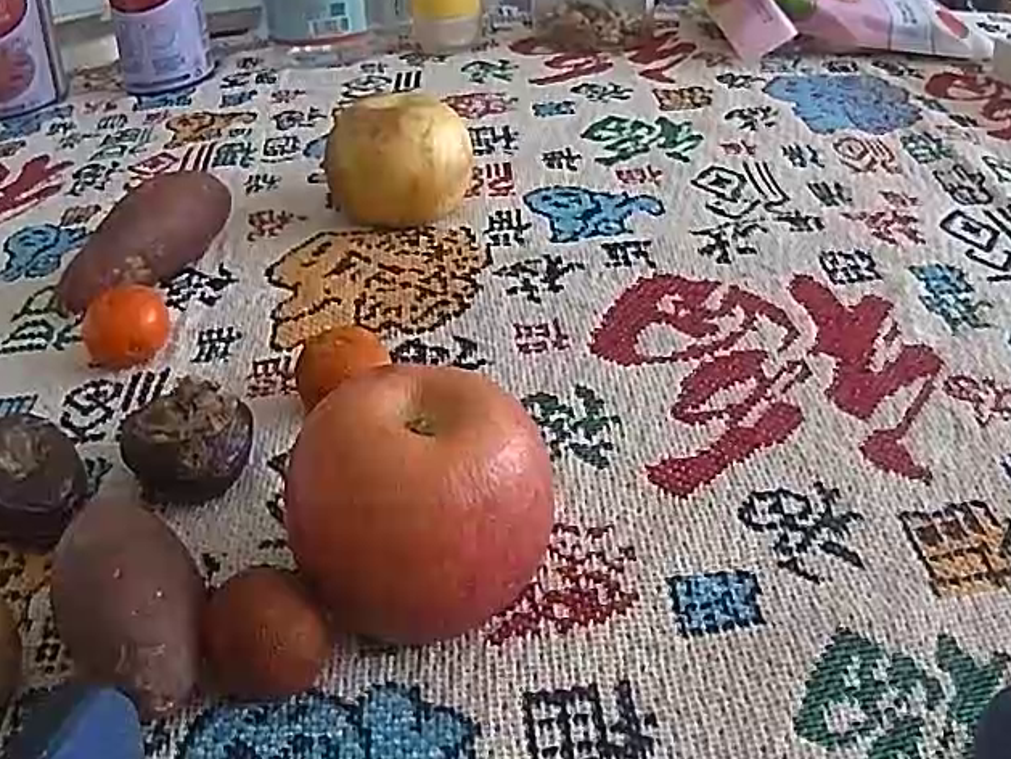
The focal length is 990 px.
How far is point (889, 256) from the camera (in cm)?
39.0
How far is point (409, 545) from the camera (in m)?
0.216
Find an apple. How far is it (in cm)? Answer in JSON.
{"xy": [417, 475], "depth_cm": 21.8}
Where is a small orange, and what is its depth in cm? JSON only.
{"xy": [130, 315], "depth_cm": 33.5}
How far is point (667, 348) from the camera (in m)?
0.343
